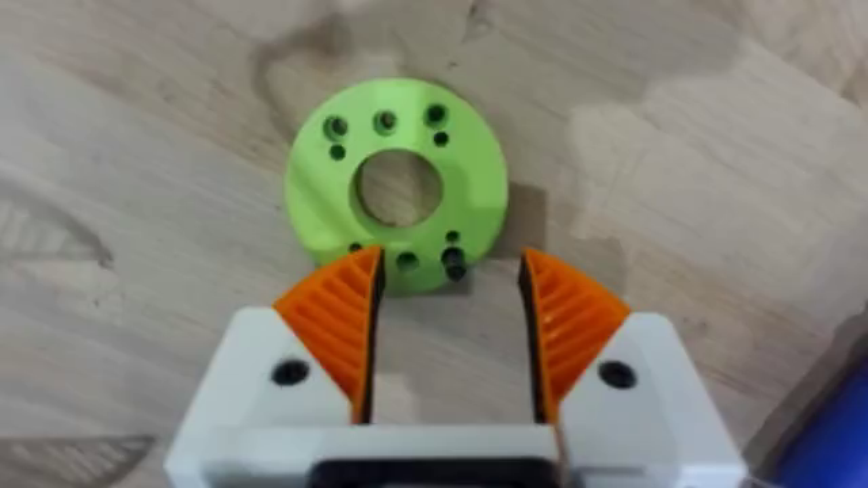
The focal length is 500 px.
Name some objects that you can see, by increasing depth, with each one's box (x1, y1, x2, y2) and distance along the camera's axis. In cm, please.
1. black screw: [271, 359, 309, 386]; 11.3 cm
2. green ring: [285, 79, 509, 294]; 19.4 cm
3. black screw: [441, 247, 467, 282]; 19.9 cm

